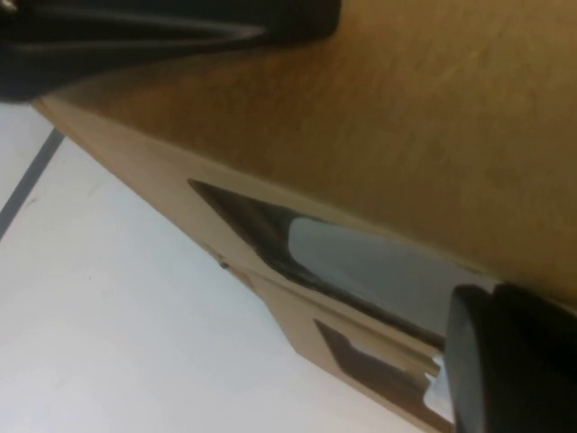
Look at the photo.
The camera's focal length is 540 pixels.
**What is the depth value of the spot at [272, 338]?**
427 millimeters.

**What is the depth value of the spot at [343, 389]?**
383 millimeters.

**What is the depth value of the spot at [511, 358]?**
71 millimeters.

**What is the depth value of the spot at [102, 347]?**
494 millimeters.

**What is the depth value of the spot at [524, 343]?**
78 millimeters.

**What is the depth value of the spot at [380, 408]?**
367 millimeters.

